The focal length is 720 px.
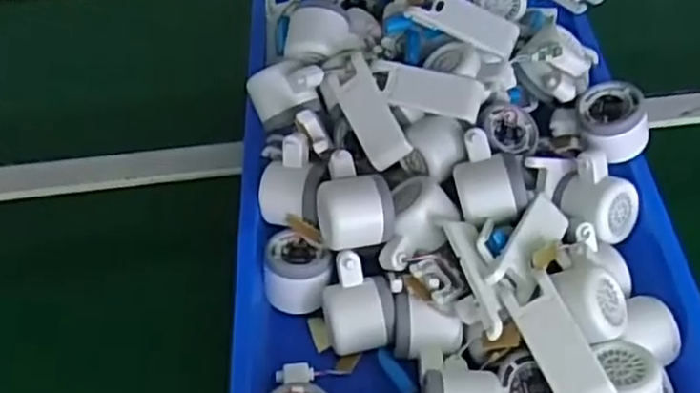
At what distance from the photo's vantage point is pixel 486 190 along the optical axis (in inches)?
23.33

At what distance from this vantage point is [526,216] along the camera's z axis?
582 mm

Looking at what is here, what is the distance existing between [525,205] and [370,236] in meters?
0.130

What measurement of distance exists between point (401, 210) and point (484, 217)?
0.068 m

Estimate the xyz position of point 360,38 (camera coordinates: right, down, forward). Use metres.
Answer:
(0.010, -0.152, 0.695)

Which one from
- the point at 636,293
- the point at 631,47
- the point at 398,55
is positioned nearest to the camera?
the point at 636,293

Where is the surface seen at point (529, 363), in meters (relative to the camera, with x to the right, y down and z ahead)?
(0.135, 0.126, 0.540)

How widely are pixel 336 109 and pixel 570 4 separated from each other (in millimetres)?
313

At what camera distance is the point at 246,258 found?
1.943 ft

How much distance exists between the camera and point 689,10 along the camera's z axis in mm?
1158

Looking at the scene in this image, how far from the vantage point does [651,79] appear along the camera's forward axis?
123.1 centimetres

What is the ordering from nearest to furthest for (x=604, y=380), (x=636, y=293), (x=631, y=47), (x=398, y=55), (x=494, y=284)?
(x=604, y=380) → (x=494, y=284) → (x=636, y=293) → (x=398, y=55) → (x=631, y=47)

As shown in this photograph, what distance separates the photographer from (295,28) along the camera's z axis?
689 millimetres

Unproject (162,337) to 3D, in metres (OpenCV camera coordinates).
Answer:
(-0.164, 0.123, 0.630)

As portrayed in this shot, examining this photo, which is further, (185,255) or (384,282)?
(185,255)

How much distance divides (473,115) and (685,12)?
0.730 meters

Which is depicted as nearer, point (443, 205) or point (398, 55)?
point (443, 205)

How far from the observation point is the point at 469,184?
1.968 feet

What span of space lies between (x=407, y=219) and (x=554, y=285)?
0.128m

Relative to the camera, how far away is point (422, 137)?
2.057 ft

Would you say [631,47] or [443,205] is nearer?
[443,205]

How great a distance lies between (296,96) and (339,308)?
20.2 cm

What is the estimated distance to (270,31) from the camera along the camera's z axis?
0.789 m
